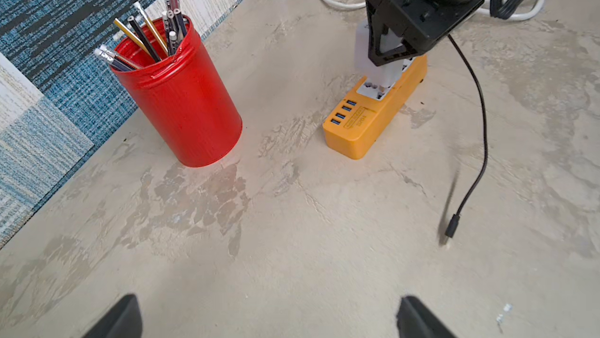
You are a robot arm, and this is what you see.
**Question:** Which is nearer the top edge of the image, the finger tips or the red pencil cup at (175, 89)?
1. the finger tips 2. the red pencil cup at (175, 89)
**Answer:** 2

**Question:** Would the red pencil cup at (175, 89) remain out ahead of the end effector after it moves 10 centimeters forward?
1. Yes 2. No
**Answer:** 1

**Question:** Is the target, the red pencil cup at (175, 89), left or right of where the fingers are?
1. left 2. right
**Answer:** 1

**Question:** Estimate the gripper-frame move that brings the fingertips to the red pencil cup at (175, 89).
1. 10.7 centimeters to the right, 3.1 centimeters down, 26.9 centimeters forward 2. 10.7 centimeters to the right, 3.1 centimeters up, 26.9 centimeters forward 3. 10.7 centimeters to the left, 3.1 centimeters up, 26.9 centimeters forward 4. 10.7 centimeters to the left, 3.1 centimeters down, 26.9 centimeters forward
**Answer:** 4

